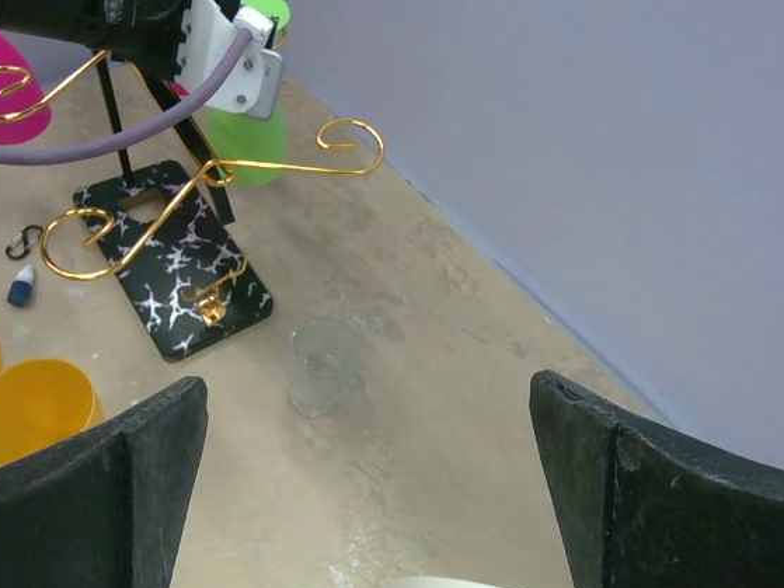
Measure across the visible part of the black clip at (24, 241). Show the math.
Physical size ≈ 5.0 cm
Opposite edges: (9, 257), (40, 226)
Apparent size = √((40 − 9)² + (257 − 226)²) = 44 px
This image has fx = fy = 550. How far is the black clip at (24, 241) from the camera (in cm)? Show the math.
Depth = focal length × physical size ÷ apparent size = 550 × 5.0 ÷ 44 = 62.5 cm
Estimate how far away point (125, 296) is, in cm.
63.5
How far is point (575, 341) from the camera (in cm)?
72.1
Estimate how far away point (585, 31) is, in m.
0.535
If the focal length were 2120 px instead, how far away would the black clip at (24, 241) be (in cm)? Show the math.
Depth = focal length × physical size ÷ apparent size = 2120 × 5.0 ÷ 44 = 240.9 cm
